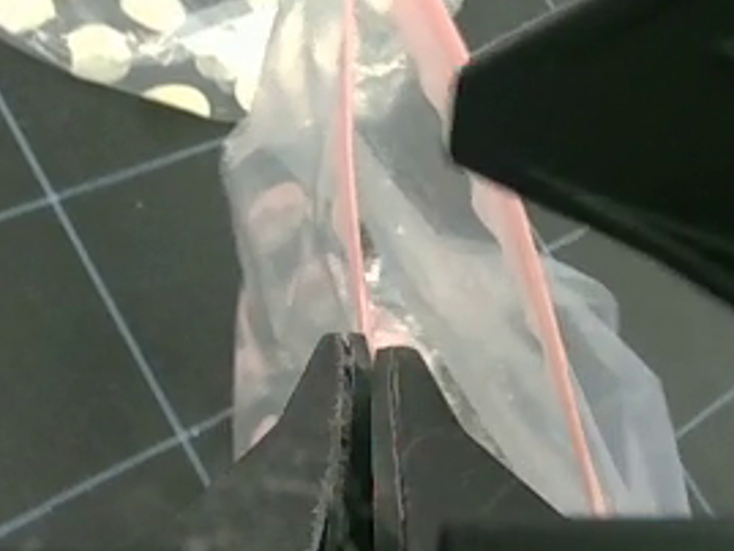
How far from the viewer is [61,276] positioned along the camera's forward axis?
41.7cm

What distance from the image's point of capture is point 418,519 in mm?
88

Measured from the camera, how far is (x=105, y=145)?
0.447 metres

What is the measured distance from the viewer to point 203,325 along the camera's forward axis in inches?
17.03

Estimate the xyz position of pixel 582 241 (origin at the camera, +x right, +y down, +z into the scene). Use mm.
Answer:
(109, -17, 538)

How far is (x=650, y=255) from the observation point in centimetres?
11.0

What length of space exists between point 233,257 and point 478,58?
0.344 m

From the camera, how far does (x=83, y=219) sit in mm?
430

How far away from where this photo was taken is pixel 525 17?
0.587m

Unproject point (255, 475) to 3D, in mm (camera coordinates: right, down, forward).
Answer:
(-10, 18, 99)

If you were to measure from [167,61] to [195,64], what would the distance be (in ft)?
0.039

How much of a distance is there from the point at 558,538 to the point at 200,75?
0.454 meters

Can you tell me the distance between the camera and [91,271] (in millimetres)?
422

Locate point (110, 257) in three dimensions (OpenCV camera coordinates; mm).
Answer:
(-101, -7, 428)

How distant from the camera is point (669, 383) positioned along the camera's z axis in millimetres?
523

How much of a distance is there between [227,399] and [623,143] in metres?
0.333
